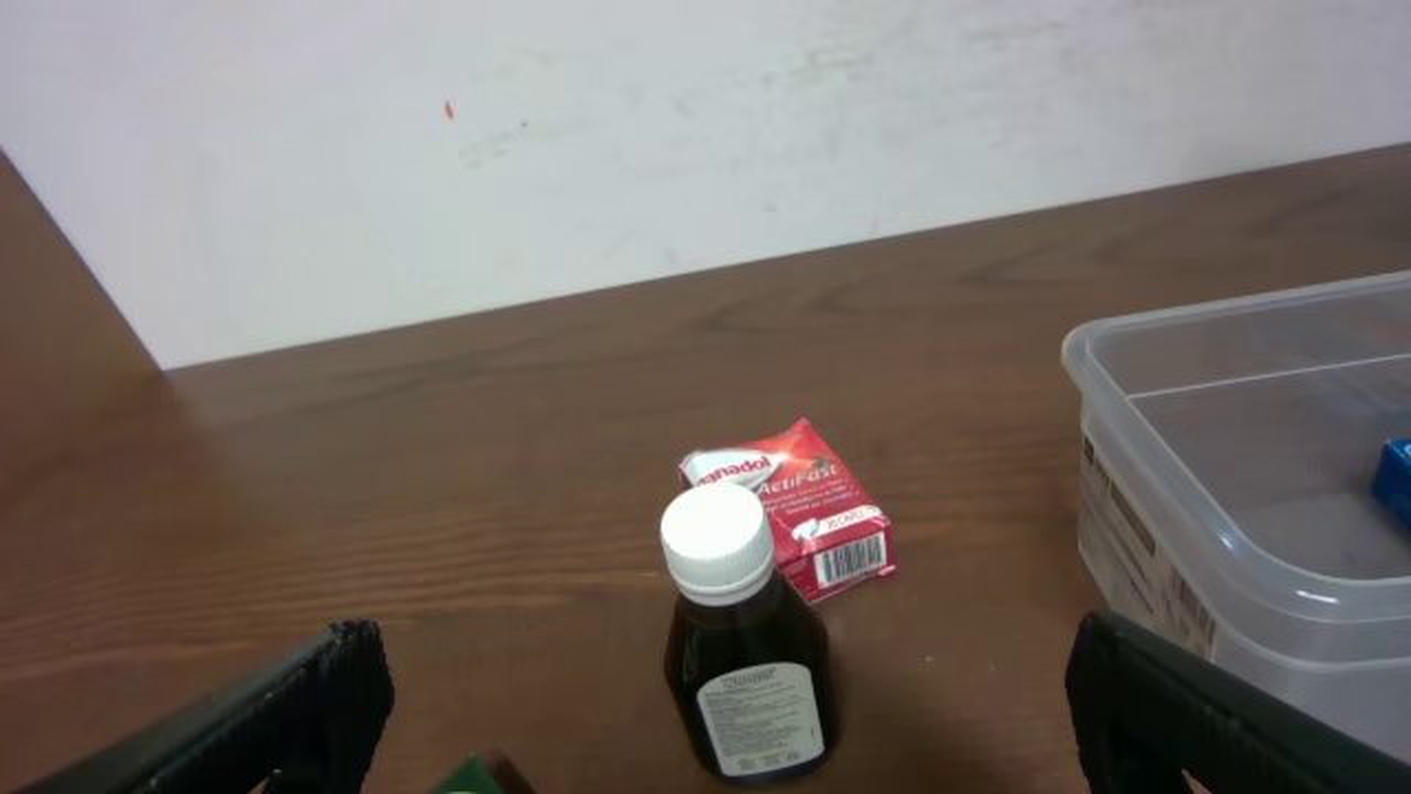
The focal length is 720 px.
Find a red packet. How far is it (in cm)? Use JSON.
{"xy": [830, 526], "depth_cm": 29.4}
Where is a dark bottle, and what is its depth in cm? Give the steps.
Position in the image: (746, 647)
Edges: (669, 642), (820, 623)
Apparent size = √((820 − 669)² + (642 − 623)²) = 152 px
True size ≈ 4.7 cm
Depth = focal length × true size / apparent size = 720 × 4.7 / 152 = 22.3 cm
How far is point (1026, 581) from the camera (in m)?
0.292
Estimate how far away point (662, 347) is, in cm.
52.1
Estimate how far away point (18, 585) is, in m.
0.429
